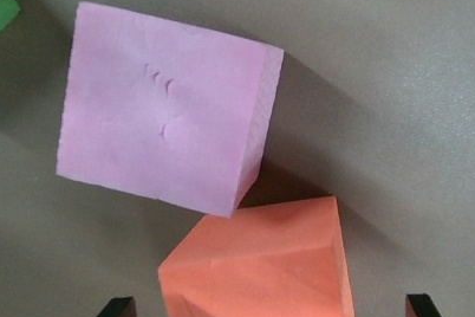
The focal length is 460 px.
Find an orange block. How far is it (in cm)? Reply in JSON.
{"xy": [256, 284], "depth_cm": 15.7}
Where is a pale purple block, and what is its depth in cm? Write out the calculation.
Location: (170, 101)
Endpoints: (143, 195), (183, 24)
Span in pixels = √((183 − 143)² + (195 − 24)²) = 176 px
Real span ≈ 5.8 cm
Distance from the camera = focal length × real span / span in pixels = 460 × 5.8 / 176 = 15.2 cm
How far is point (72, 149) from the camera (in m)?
0.153
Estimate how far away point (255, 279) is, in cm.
15.7
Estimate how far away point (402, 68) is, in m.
0.200
